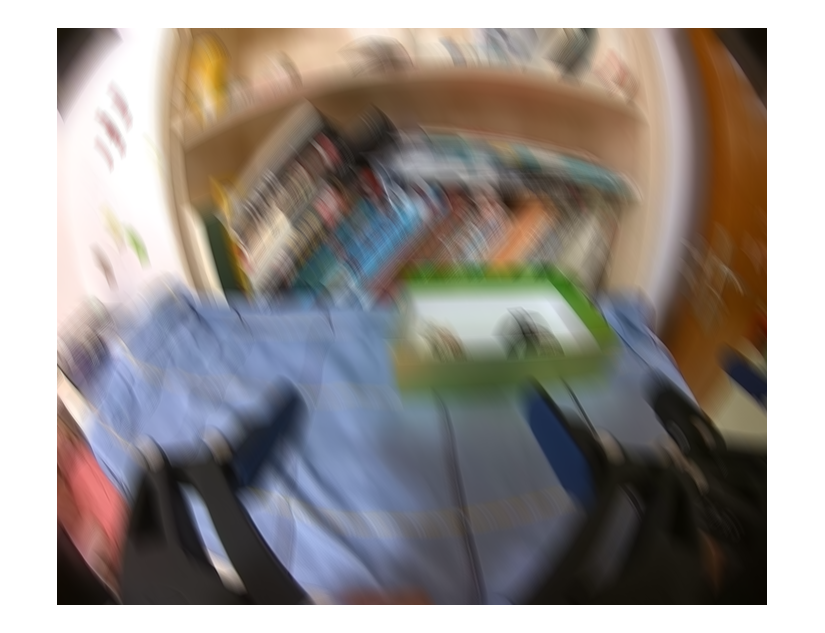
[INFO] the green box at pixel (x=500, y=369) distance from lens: 0.281 m.
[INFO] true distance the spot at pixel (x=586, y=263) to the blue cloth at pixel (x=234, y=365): 0.631 m.
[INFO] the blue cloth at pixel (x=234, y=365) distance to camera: 0.359 m.
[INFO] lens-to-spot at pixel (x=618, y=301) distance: 0.392 m.
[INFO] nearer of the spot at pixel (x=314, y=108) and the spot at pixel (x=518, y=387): The spot at pixel (x=518, y=387).
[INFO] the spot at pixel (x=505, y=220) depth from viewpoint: 0.397 m.
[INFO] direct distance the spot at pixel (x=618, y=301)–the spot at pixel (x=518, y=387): 0.287 m.
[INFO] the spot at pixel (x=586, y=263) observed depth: 0.427 m.
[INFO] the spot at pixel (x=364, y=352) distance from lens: 0.383 m.
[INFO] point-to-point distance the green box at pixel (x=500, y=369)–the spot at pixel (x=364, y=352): 0.193 m.
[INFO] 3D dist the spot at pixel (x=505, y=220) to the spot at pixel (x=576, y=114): 0.323 m.
